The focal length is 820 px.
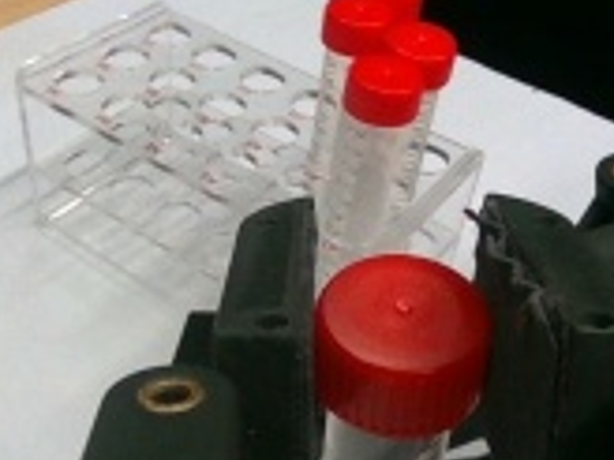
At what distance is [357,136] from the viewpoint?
222 millimetres

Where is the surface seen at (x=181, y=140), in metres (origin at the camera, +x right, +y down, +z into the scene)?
(-0.043, -0.031, 0.282)

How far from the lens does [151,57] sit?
1.040 ft

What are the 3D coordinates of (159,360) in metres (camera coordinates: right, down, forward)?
(-0.053, 0.048, 0.296)

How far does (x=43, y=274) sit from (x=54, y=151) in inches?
3.11

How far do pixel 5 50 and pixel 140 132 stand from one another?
0.197 metres

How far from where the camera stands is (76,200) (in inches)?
13.87

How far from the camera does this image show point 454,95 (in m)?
0.443

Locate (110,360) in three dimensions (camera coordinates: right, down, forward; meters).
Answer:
(-0.070, 0.047, 0.293)

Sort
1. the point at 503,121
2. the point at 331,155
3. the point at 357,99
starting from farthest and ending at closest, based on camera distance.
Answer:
the point at 503,121 → the point at 331,155 → the point at 357,99

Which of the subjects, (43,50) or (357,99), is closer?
(357,99)

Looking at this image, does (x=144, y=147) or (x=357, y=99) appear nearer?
(x=357, y=99)

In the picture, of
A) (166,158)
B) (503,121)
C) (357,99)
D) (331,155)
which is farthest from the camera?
(503,121)

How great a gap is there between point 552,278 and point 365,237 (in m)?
0.166

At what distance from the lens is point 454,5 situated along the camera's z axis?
1.122 m

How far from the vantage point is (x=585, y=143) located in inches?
16.57

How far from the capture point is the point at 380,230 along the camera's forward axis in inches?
9.72

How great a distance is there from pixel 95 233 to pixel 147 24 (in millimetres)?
89

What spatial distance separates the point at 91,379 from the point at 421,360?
0.726 feet

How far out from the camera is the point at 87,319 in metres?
0.307

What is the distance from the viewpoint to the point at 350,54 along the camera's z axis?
24.0cm

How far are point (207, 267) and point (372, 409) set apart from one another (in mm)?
241
